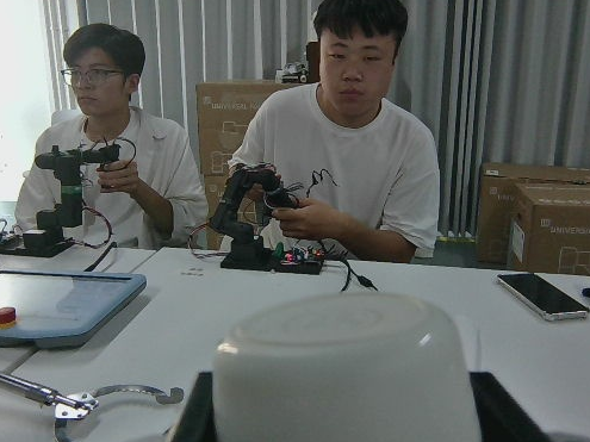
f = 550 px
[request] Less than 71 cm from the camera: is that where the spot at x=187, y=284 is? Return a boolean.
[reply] false
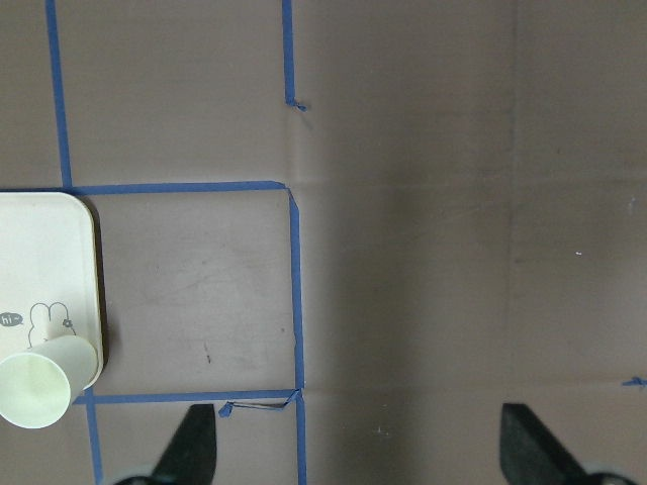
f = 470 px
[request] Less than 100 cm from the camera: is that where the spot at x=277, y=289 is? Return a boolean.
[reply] true
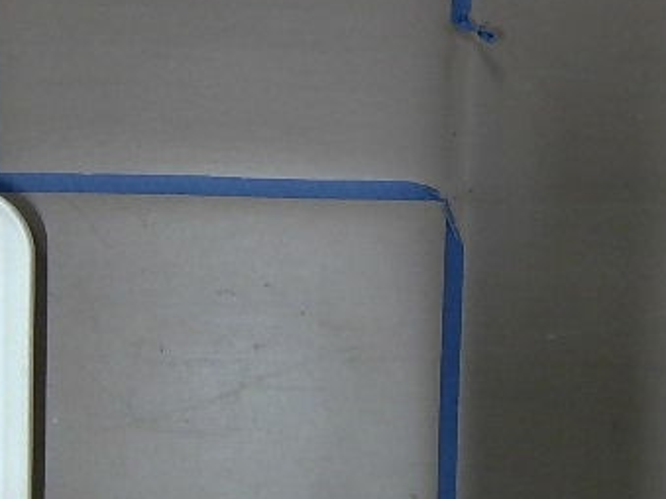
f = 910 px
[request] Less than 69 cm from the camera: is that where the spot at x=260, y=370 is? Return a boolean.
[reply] true
